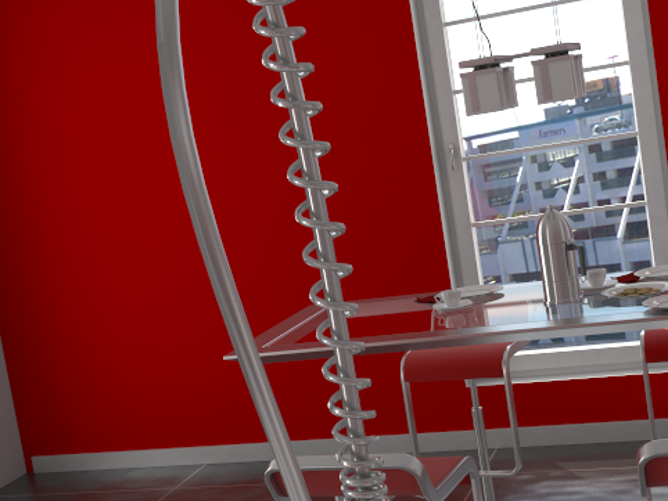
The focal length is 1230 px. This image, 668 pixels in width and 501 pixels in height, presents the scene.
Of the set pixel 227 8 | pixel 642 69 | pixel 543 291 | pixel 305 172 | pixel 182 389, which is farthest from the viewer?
pixel 182 389

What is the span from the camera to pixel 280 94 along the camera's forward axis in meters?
5.87

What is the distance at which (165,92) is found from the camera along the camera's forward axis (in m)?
0.68

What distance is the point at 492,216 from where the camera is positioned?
19.0 feet

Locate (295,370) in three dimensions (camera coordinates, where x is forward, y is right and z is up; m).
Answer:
(6.05, -0.19, -0.59)

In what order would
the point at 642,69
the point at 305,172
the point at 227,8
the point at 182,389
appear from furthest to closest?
the point at 182,389 → the point at 227,8 → the point at 642,69 → the point at 305,172

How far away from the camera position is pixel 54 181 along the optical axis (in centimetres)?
631

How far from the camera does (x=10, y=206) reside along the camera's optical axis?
641cm

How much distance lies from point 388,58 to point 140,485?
2.40m

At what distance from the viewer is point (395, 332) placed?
355cm

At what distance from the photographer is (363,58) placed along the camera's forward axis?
18.8 feet

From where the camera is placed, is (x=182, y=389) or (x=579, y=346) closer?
(x=579, y=346)

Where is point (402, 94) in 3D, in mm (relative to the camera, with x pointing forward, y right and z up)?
(5693, 309, 711)

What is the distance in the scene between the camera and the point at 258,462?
6138 millimetres

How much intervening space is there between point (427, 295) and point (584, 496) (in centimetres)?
133

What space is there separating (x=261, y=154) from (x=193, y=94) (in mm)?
453

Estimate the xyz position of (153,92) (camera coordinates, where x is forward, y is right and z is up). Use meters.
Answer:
(6.06, -0.90, 0.79)

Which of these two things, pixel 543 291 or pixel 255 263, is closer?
pixel 543 291

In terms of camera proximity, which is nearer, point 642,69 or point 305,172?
point 305,172

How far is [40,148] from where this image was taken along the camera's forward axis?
6.30m

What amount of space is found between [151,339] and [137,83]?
1.30 meters

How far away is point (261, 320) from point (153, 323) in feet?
1.96

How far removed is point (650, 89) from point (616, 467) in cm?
164
